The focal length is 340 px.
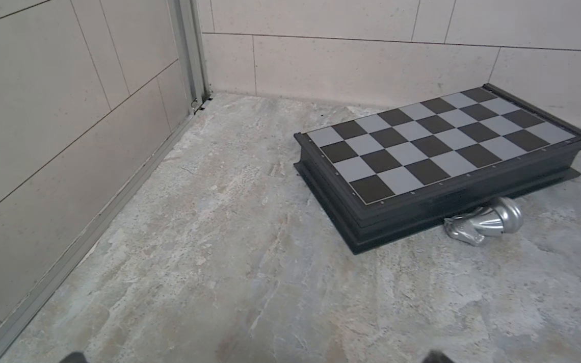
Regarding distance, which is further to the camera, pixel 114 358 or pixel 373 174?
pixel 373 174

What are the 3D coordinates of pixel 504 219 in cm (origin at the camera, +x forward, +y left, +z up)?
(29.8, -17.1, -2.9)

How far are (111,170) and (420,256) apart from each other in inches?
13.80

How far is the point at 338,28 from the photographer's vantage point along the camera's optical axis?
453 millimetres

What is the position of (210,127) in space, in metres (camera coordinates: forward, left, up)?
(0.438, 0.107, 0.066)

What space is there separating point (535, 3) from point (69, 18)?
490mm

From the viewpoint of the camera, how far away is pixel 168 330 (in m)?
0.24

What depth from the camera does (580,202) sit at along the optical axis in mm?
341

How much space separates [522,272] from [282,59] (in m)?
0.36

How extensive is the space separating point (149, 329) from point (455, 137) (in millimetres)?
314

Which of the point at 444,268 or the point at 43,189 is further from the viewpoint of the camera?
the point at 43,189

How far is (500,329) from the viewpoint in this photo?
0.25 meters

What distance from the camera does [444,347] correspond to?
0.24m

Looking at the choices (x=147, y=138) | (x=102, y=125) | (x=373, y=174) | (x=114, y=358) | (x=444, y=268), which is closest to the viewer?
(x=114, y=358)

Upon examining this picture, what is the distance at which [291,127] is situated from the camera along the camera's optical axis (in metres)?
0.44

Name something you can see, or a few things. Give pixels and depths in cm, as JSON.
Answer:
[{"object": "chessboard", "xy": [442, 144], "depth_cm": 34.1}, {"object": "tabletop", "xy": [258, 298], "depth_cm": 26.2}]

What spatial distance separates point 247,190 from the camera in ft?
1.15

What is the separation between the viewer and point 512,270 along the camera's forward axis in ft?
0.94
